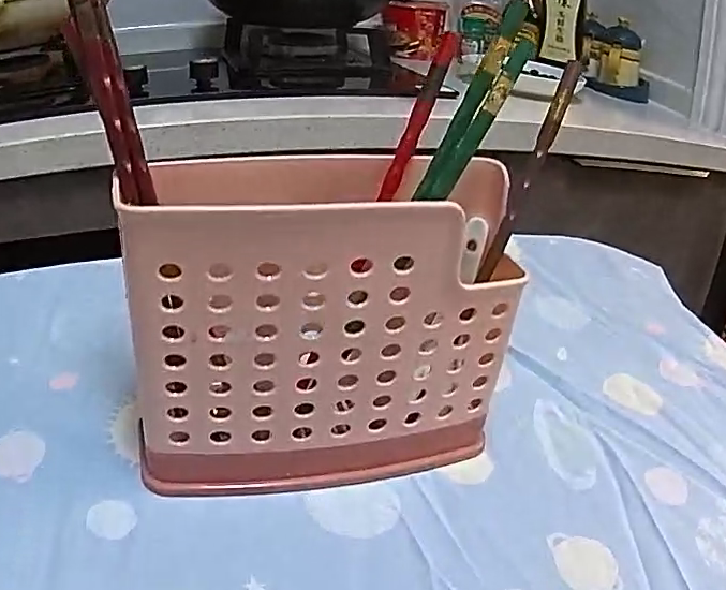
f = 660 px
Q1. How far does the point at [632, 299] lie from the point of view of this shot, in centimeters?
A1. around 55.0 cm

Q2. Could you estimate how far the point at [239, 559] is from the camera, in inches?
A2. around 10.6 in

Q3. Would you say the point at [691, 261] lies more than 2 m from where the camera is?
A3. no

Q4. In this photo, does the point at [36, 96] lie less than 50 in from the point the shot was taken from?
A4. yes

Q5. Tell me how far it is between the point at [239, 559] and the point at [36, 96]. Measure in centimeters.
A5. around 75.8 cm

